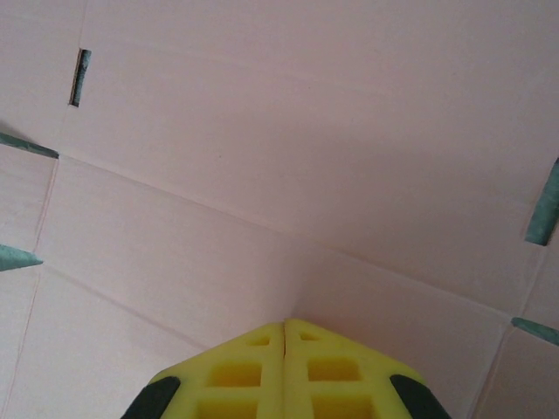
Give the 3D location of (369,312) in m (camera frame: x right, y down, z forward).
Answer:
(0.024, 0.027, 0.090)

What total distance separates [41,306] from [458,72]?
0.16 metres

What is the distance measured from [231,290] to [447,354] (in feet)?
0.20

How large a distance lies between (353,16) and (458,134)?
43 mm

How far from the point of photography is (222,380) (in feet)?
0.24

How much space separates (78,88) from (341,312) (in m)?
0.12

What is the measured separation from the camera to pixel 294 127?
0.317 ft

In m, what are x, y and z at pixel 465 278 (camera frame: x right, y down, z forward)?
(0.045, 0.017, 0.083)

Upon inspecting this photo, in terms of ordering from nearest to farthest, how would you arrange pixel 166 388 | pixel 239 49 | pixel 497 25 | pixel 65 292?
pixel 166 388 → pixel 497 25 → pixel 239 49 → pixel 65 292

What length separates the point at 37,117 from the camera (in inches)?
4.99

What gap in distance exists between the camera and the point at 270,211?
0.10 metres

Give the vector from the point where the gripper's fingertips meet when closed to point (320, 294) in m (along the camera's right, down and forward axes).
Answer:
(0.010, -0.012, 0.001)

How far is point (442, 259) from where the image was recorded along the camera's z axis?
0.09 m

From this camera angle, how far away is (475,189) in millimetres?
83

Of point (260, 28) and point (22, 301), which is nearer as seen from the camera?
point (260, 28)

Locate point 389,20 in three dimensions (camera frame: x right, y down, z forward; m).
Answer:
(0.029, -0.050, 0.089)

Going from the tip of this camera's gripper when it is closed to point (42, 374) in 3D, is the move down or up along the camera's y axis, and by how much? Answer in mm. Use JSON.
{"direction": "down", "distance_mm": 26}

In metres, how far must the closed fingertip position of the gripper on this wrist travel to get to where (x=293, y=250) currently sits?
0.02

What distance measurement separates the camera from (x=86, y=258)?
11.9 centimetres

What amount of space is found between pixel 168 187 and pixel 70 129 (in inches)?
1.85

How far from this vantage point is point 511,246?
80 millimetres

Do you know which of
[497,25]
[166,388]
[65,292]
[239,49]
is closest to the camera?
[166,388]

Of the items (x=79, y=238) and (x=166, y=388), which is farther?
(x=79, y=238)

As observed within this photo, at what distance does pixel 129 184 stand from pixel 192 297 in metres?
0.04

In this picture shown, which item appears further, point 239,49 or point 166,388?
point 239,49

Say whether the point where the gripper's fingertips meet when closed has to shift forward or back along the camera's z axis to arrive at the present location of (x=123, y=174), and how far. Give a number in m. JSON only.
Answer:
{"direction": "forward", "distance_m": 0.021}

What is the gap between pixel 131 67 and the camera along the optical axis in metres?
0.11
